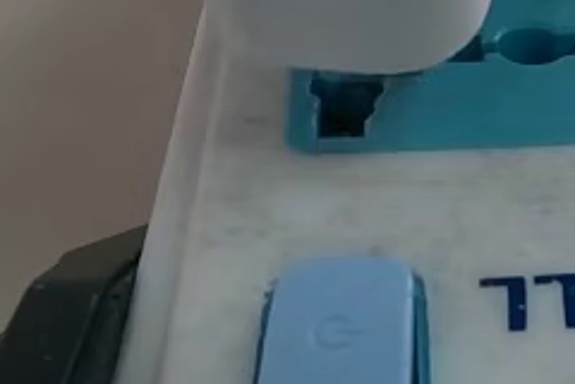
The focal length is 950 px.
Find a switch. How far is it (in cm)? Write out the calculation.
Position in the image: (339, 370)
Edges: (258, 367), (416, 372)
Size in pixels = √((416 − 258)² + (372 − 367)²) = 158 px
Physical size ≈ 1.1 cm
Depth = focal length × physical size ÷ size in pixels = 950 × 1.1 ÷ 158 = 6.6 cm
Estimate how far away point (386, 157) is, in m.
0.084
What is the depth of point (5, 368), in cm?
7.0
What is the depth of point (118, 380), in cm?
7.0
